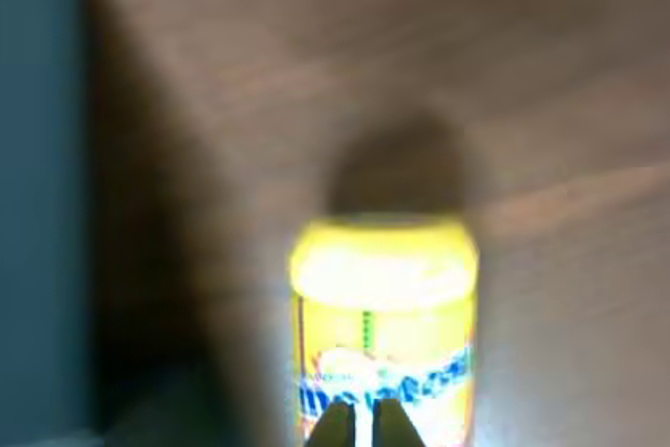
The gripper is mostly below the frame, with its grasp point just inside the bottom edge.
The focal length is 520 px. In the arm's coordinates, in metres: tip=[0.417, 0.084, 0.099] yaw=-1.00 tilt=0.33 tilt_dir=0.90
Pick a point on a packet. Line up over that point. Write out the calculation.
Packet: pixel (383, 309)
Where the gripper would land: (378, 348)
Error right in the picture ≈ 0.001 m
Error up in the picture ≈ 0.011 m
Picture right, in the arm's axes = (cos(yaw), sin(yaw)) = (cos(-1.00), sin(-1.00)) = (0.540, -0.841)
Picture up, in the arm's axes = (-sin(yaw), cos(yaw)) = (0.841, 0.540)
Move = error right × picture right + error up × picture up = 0.001 × (0.540, -0.841) + 0.011 × (0.841, 0.540) = (0.010, 0.005) m
Goal = tip + move = (0.417, 0.084) + (0.010, 0.005) = (0.427, 0.089) m
Distance to move = √(0.010² + 0.005²) = 0.011 m
Lined up to begin with (within 0.02 m)? 0.011 < 0.02, so yes
